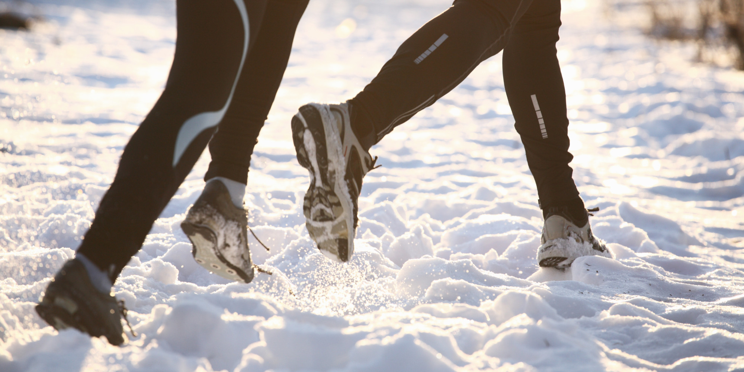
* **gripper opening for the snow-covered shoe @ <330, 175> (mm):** 109
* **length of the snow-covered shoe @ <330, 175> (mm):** 270
